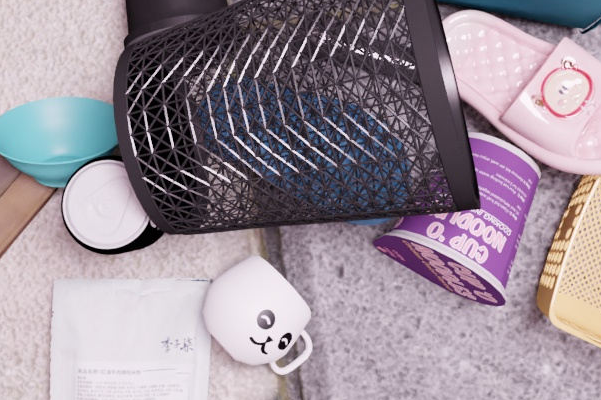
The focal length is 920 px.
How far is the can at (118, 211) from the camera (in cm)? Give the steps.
Edge pixels: (82, 166), (131, 251)
Real size ≈ 8.5 cm
Apparent size = √((131 − 82)² + (251 − 166)²) = 98 px
Depth = focal length × real size / apparent size = 920 × 8.5 / 98 = 79.8 cm
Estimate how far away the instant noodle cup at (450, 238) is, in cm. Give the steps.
Edge pixels: (511, 144), (432, 282)
Real size ≈ 14.4 cm
Apparent size = √((511 − 432)² + (282 − 144)²) = 159 px
Depth = focal length × real size / apparent size = 920 × 14.4 / 159 = 83.3 cm
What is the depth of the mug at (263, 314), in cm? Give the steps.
Edge pixels: (218, 276), (300, 365)
Real size ≈ 10.8 cm
Apparent size = √((300 − 218)² + (365 − 276)²) = 121 px
Depth = focal length × real size / apparent size = 920 × 10.8 / 121 = 82.1 cm
